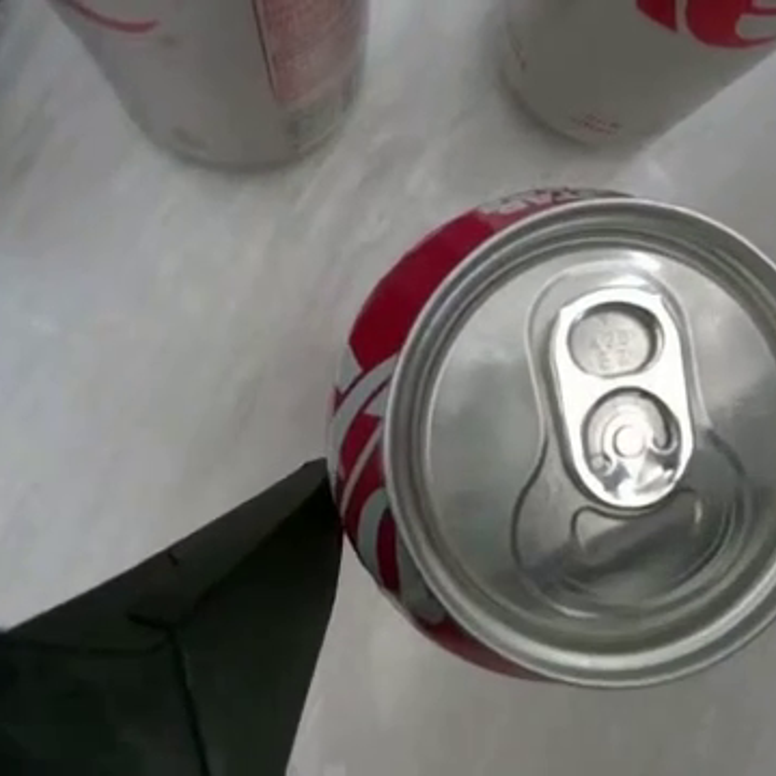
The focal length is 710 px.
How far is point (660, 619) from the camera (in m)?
0.08
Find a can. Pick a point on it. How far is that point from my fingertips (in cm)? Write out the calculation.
Where the fingertips would meet: at (564, 511), depth ≈ 10.9 cm
Can: at (587, 440), depth ≈ 7.9 cm
Forward = object depth - fingertip depth = 7.9 - 10.9 = -3.0 cm
Right of the fingertips ≈ 0.0 cm
Down from the fingertips ≈ -1.3 cm
Total distance = √(forward² + right² + down²) = √((-3.0)² + 0.0² + (-1.3)²) = 3.3 cm
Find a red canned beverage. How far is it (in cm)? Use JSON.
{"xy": [615, 63], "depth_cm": 16.1}
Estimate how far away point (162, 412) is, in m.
0.19
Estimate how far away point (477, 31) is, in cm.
20.7
